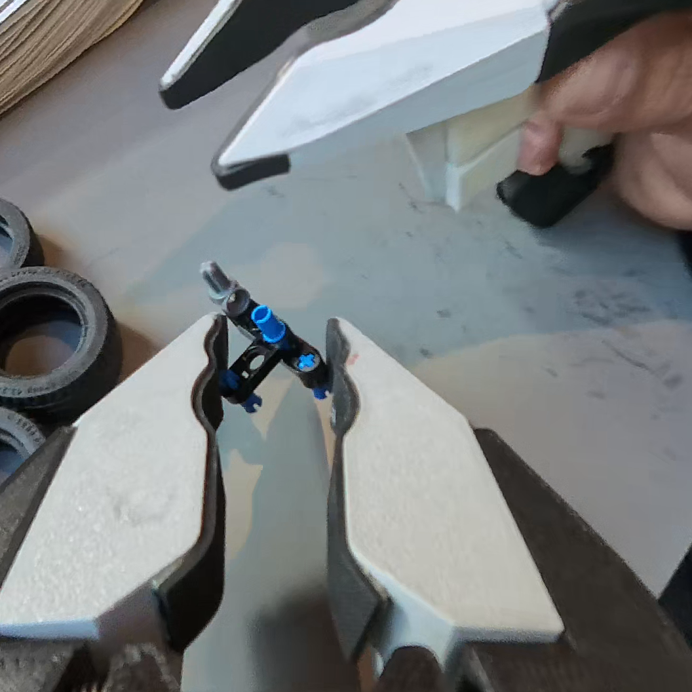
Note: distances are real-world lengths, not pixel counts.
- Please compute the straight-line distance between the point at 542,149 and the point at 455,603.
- Roughly 14.0 centimetres
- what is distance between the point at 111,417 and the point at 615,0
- Roughly 11.4 centimetres
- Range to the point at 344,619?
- Roughly 7.5 centimetres
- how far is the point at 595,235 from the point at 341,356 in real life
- Roughly 15.7 centimetres
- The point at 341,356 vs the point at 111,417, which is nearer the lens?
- The point at 111,417
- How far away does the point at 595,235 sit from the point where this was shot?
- Roughly 23.1 centimetres
